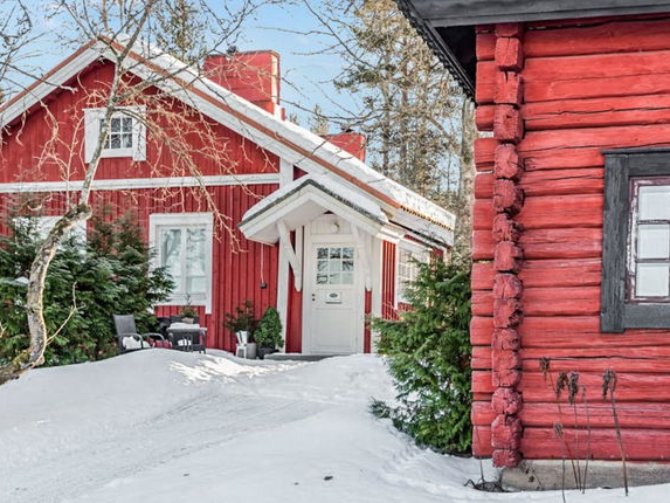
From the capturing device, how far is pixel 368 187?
15659 millimetres

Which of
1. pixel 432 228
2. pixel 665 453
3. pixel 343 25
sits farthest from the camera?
pixel 432 228

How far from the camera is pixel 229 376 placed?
40.7 feet

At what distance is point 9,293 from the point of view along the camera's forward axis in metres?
12.6

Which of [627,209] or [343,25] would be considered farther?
[343,25]

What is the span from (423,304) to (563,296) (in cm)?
178

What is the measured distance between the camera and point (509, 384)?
272 inches

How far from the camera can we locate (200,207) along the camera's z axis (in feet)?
55.9

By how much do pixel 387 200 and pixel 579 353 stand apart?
29.3 ft

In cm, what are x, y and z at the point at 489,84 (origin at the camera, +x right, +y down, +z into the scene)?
(124, -134, 720)

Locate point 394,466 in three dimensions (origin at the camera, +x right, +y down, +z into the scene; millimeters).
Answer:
(505, 1817, 7561)

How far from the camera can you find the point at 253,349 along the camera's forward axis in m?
16.2

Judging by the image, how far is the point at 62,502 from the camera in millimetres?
6886

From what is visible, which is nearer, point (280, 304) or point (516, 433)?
point (516, 433)

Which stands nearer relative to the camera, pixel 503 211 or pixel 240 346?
pixel 503 211

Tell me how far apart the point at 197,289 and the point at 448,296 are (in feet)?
31.0

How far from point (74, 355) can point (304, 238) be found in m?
4.90

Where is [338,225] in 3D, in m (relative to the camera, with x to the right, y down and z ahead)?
(0.06, -0.47, 15.97)

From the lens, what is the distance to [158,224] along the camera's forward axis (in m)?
17.3

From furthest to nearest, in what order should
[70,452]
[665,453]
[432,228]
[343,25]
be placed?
[432,228]
[343,25]
[70,452]
[665,453]

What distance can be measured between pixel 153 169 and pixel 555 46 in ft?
32.0

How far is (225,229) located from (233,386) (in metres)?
5.47

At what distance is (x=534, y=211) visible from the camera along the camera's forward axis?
710cm
